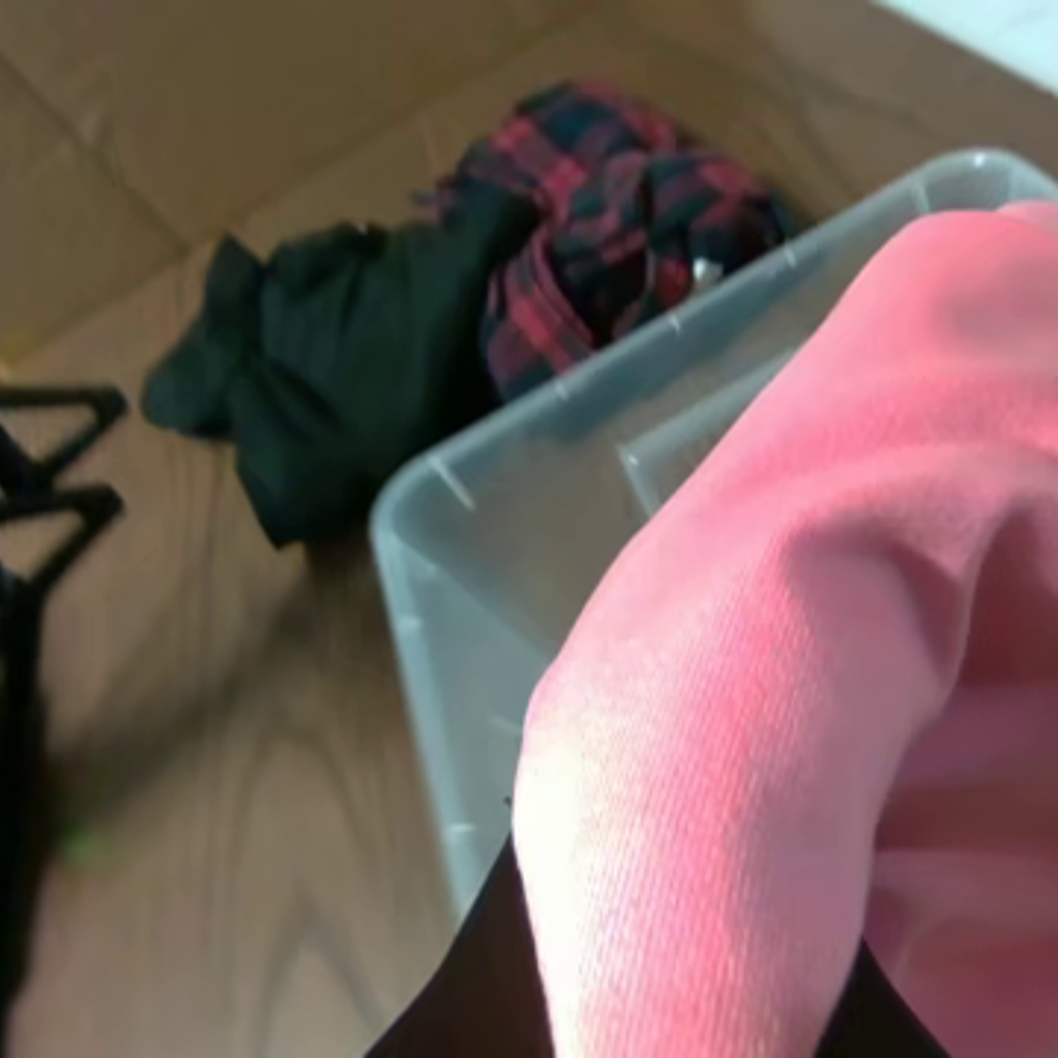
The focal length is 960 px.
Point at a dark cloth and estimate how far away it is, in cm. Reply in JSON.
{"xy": [318, 371], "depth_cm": 60.1}
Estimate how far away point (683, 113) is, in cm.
71.7
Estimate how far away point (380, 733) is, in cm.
47.6
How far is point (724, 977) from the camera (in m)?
0.06
